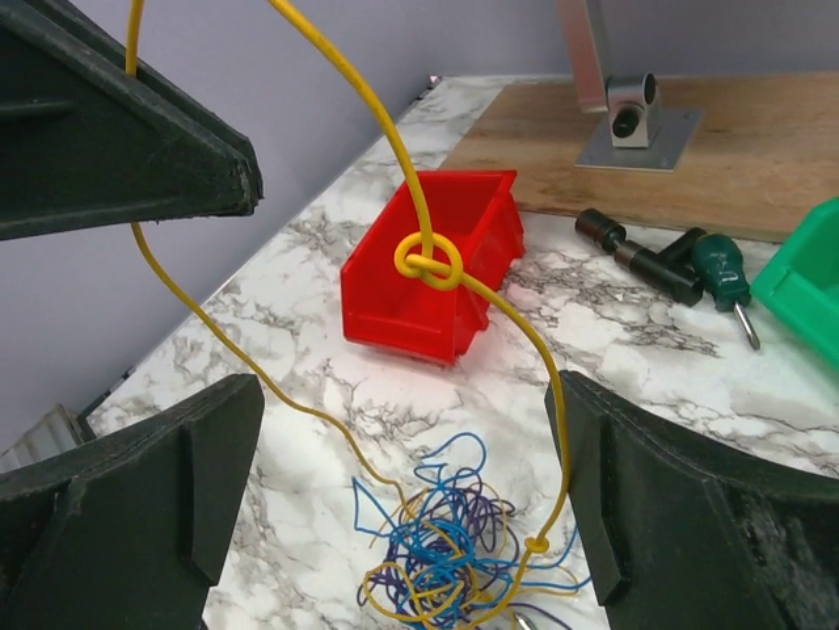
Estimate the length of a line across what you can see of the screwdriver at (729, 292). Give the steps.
Physical span: about 2.6 cm
Edge pixels: (715, 300), (748, 282)
Span in the image = sqrt((748 - 715)^2 + (300 - 282)^2) = 38 px
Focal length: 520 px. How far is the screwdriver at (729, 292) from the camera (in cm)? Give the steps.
Distance = focal length * physical span / span in the image = 520 * 2.6 / 38 = 35.6 cm
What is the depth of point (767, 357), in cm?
35.2
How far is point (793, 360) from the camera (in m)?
0.34
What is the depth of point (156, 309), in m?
0.68
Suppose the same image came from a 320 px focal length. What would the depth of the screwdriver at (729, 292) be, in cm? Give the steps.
Distance = focal length * physical span / span in the image = 320 * 2.6 / 38 = 21.9 cm
